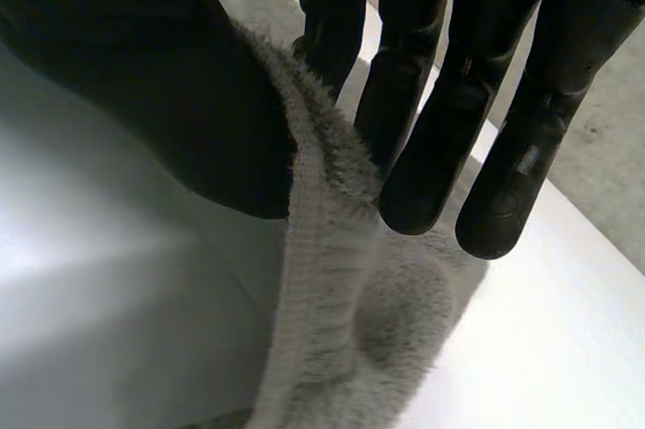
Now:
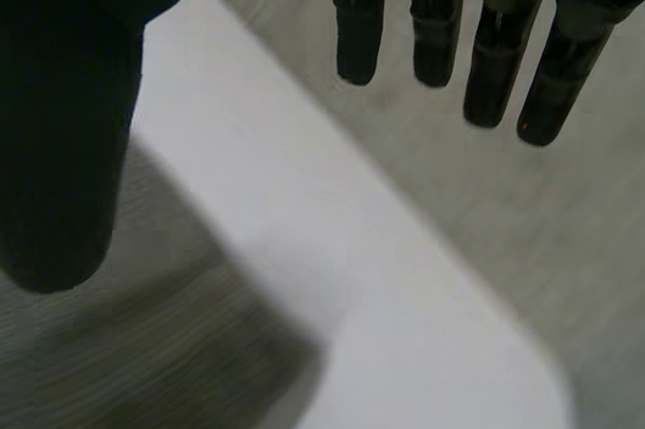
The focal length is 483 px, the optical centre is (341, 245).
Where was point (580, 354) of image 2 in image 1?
out of view
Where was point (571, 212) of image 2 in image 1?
out of view
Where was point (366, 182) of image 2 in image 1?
[576, 215]
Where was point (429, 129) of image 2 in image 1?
out of view
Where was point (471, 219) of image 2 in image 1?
out of view
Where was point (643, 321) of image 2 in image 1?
out of view
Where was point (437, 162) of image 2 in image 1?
out of view
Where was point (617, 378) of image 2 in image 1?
out of view
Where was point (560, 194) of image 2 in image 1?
out of view
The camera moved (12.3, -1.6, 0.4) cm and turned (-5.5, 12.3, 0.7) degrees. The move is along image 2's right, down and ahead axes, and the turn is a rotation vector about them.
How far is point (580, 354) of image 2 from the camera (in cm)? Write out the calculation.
Match in image 1: out of view, so can't triangulate
Depth ≈ 61.9 cm
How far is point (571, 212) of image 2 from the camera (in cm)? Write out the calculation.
Match in image 1: out of view, so can't triangulate
Depth ≈ 57.2 cm
